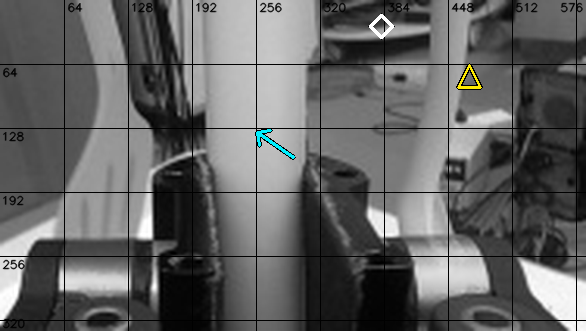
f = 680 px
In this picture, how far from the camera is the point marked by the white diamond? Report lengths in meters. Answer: It's roughly 3.00 metres from the lens.
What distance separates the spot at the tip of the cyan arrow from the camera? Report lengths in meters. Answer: Estimated at 0.09 metres.
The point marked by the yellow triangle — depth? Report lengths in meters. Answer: Depth: 2.73 metres.
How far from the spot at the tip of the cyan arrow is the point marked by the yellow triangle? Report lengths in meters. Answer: roughly 2.74 metres
